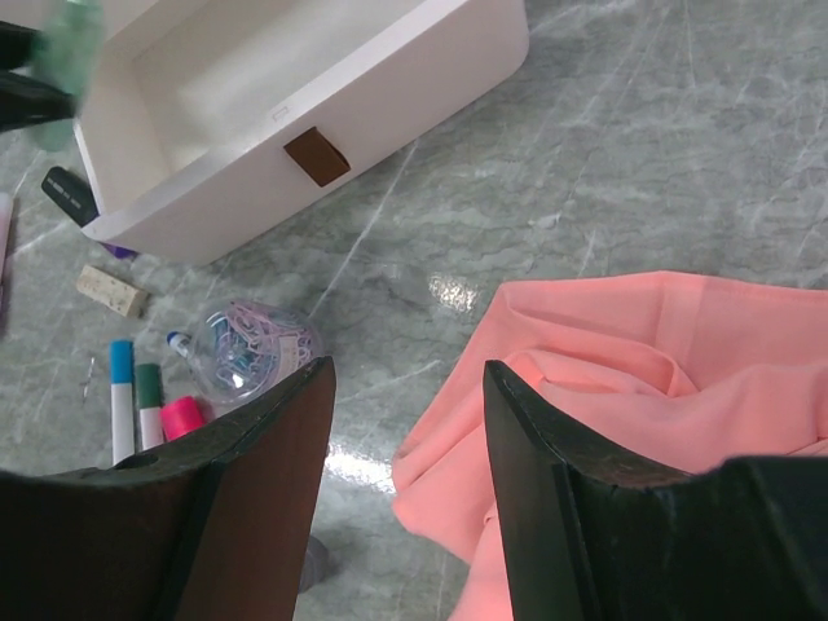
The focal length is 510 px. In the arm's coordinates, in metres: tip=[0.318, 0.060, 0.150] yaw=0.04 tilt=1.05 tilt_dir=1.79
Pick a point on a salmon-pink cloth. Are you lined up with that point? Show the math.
Salmon-pink cloth: at (647, 375)
Spot straight below the gripper: (495, 376)
Gap right in the image ≈ 0.077 m
Gap up in the image ≈ 0.000 m
Image right, in the arm's axes = (cos(yaw), sin(yaw)) = (cos(0.04), sin(0.04)) = (0.999, 0.040)
Image up, in the arm's axes = (-sin(yaw), cos(yaw)) = (-0.040, 0.999)
Move = gap right × image right + gap up × image up = 0.077 × (0.999, 0.040) + 0.000 × (-0.040, 0.999) = (0.077, 0.003) m
New position = tip + move = (0.318, 0.060) + (0.077, 0.003) = (0.395, 0.063) m
Length of the move = √(0.077² + 0.003²) = 0.077 m
Lined up (within 0.02 m)? 0.077 ≥ 0.02, so no
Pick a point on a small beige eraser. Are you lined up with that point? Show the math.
Small beige eraser: at (113, 290)
Spot straight below the gripper: (495, 376)
Gap right in the image ≈ -0.265 m
Gap up in the image ≈ 0.061 m
Image right, in the arm's axes = (cos(yaw), sin(yaw)) = (cos(0.04), sin(0.04)) = (0.999, 0.040)
Image up, in the arm's axes = (-sin(yaw), cos(yaw)) = (-0.040, 0.999)
Move = gap right × image right + gap up × image up = -0.265 × (0.999, 0.040) + 0.061 × (-0.040, 0.999) = (-0.267, 0.050) m
New position = tip + move = (0.318, 0.060) + (-0.267, 0.050) = (0.051, 0.110) m
Length of the move = √((-0.267)² + 0.050²) = 0.272 m
Lined up (within 0.02 m)? 0.272 ≥ 0.02, so no
